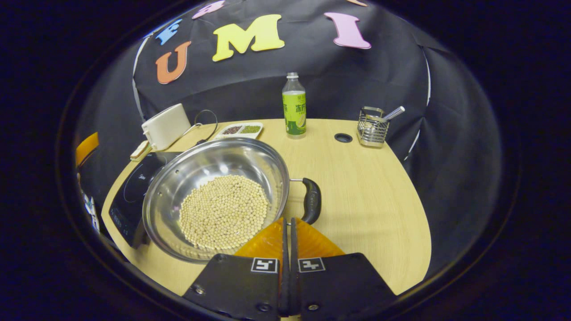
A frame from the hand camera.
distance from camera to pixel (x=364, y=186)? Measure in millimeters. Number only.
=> 252
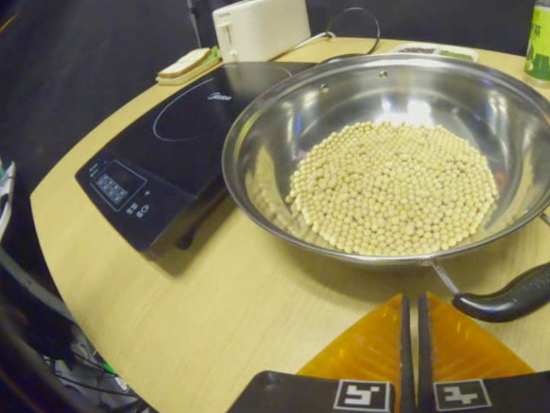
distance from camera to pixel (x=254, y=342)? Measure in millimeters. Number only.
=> 197
